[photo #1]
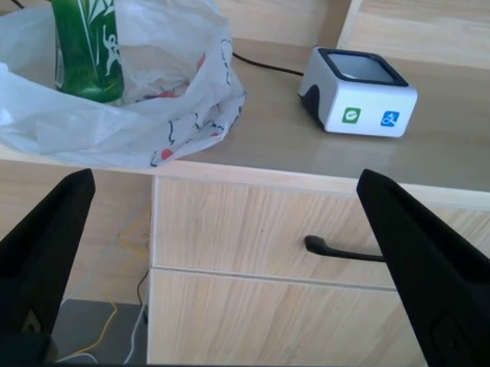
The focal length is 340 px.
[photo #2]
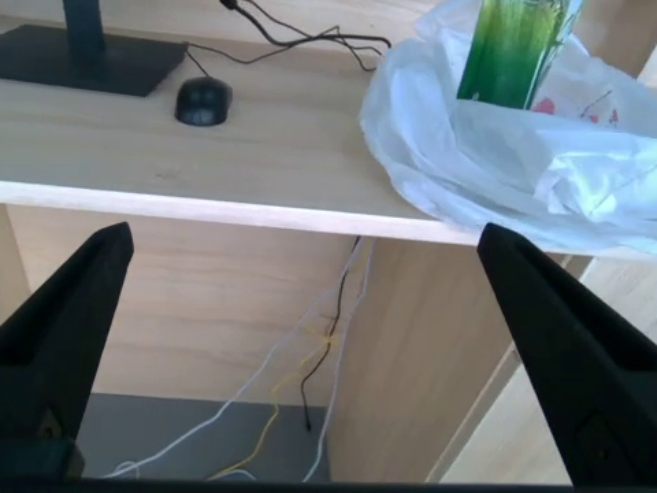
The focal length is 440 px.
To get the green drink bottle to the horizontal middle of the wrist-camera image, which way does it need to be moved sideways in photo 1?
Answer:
Right
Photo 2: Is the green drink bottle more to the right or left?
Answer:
Right
